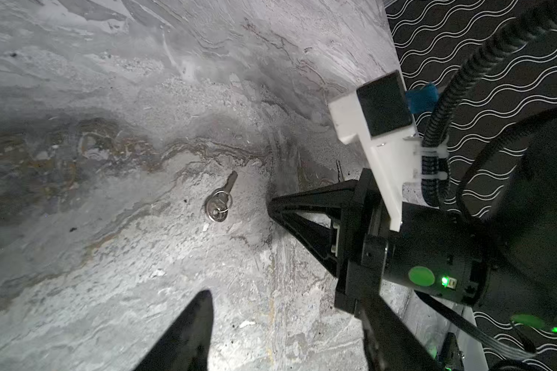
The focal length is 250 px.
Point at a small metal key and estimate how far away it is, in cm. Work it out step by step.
Position in the image: (219, 201)
Edge pixels: (211, 219), (233, 171)
Size in the image = sqrt((233 - 211)**2 + (219 - 171)**2) = 53 px
Actual size ~ 4.1 cm
Depth = focal length * actual size / size in the image = 250 * 4.1 / 53 = 19.3 cm
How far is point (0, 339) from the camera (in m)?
0.11
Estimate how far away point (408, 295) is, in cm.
40.3
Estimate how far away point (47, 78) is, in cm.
14.1
